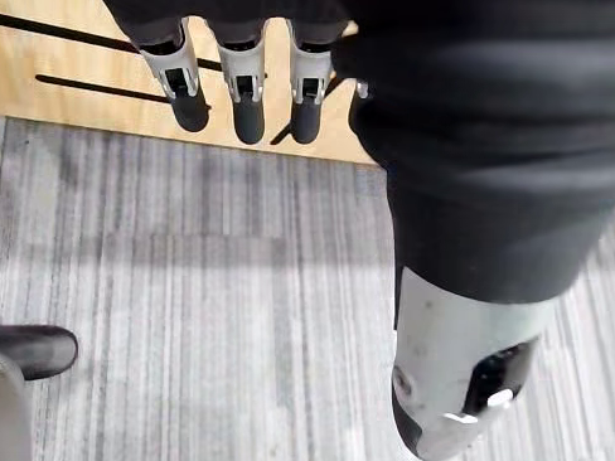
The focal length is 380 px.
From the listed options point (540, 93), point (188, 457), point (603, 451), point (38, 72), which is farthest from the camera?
point (603, 451)

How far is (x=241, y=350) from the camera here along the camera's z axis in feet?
1.964

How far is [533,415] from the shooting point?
33.07 inches

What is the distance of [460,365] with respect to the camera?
0.289ft

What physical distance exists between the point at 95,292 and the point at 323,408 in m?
0.402

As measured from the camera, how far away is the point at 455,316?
8.2 cm

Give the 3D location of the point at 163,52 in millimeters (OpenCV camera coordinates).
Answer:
(-48, -59, 123)

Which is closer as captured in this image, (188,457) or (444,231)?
(444,231)

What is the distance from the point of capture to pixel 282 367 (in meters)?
0.620

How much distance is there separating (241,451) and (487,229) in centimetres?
61.8

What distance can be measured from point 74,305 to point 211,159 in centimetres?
30.4

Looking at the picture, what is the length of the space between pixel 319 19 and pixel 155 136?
22.52 inches

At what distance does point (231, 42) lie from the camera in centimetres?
13.4

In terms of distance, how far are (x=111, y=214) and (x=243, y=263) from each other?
0.216 m

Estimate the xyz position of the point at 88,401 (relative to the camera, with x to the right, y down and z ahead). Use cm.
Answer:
(-29.9, 23.3, 50.5)

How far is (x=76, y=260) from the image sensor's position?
1.739ft

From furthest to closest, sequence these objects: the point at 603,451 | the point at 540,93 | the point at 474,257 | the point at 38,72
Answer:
the point at 603,451 → the point at 38,72 → the point at 474,257 → the point at 540,93

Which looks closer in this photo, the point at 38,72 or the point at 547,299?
the point at 547,299

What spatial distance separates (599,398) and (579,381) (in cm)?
7.8

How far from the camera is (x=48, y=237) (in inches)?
20.50

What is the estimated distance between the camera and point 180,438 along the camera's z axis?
0.542m

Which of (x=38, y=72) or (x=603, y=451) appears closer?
(x=38, y=72)

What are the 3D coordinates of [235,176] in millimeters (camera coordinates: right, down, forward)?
(-126, -93, 653)
